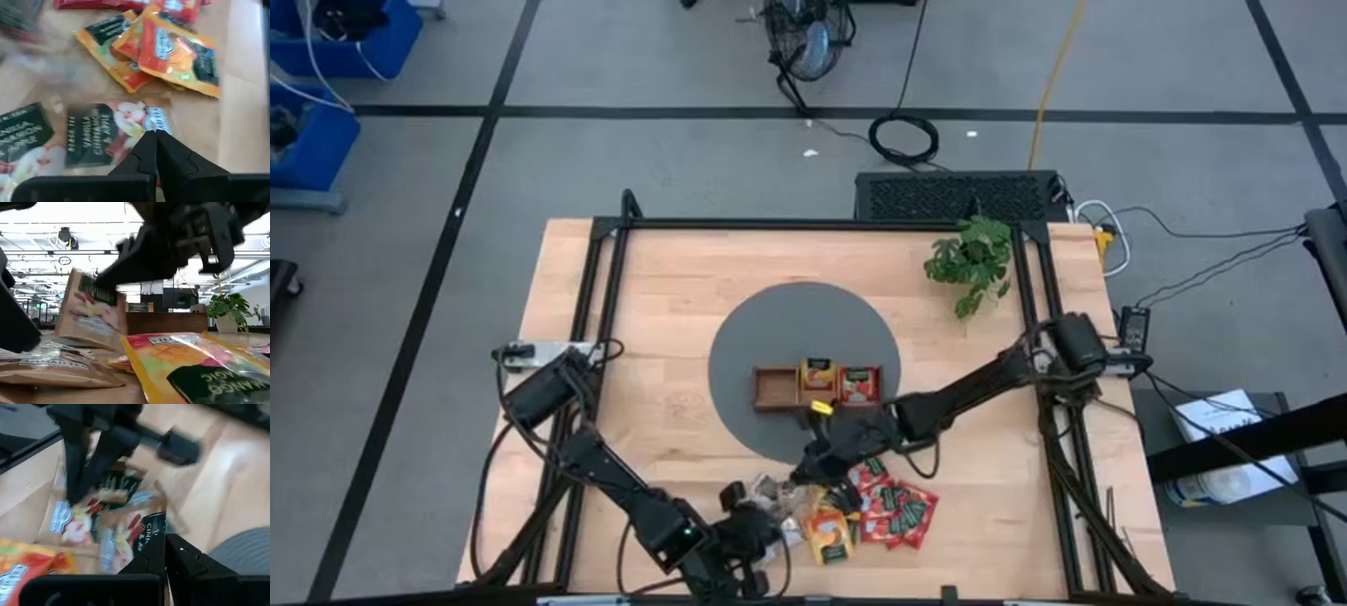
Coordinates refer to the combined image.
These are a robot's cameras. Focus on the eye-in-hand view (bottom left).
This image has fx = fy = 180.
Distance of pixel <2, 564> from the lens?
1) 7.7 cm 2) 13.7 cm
2) 13.7 cm
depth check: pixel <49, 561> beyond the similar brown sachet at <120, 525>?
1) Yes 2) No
2) No
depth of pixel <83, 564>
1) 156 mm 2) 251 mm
1) 156 mm
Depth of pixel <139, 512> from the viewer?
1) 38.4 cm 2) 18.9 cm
2) 18.9 cm
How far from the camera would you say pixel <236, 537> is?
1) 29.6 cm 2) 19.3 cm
2) 19.3 cm
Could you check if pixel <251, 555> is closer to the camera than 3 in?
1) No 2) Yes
1) No
